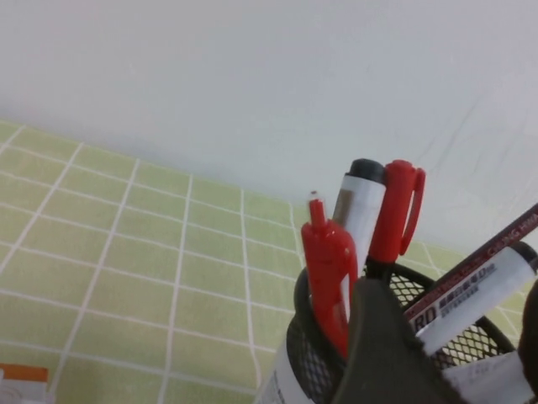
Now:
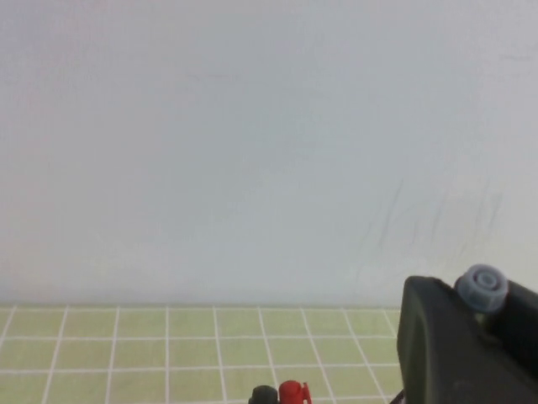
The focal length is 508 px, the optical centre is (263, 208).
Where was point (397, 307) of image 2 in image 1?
[437, 244]
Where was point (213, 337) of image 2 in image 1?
[238, 212]
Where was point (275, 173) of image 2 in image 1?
[356, 36]
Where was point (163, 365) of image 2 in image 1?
[180, 218]
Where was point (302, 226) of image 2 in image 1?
[365, 114]
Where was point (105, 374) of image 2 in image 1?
[115, 206]
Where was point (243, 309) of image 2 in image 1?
[272, 199]
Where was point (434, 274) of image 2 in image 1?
[488, 214]
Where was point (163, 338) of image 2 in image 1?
[183, 197]
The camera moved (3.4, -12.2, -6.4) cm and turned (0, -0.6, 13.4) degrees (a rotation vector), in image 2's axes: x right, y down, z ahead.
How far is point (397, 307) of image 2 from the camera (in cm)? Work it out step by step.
Same point in image 1: (437, 244)
Lens distortion: small
Without the rotation = (437, 244) rotated by (0, 0.6, -13.4) degrees = (447, 202)
Shift in y = 202 - 307 = -105 px
Pixels from centre = 202 - 208 = -6 px
Depth = (focal length · move down - pixels from centre · move ahead) / shift = (508 · (-12.2) - (-6) · (-6.4)) / (-105) = (-6197.6 - 38.4) / (-105) = -6236 / (-105) = 59.4 cm
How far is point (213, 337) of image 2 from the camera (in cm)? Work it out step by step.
Same point in image 1: (238, 212)
Lens distortion: small
Without the rotation = (238, 212) rotated by (0, 0.6, -13.4) degrees = (245, 217)
Shift in y = 217 - 337 = -120 px
Pixels from centre = 217 - 208 = 9 px
Depth = (focal length · move down - pixels from centre · move ahead) / shift = (508 · (-12.2) - 9 · (-6.4)) / (-120) = (-6197.6 - (-57.6)) / (-120) = -6140 / (-120) = 51.2 cm
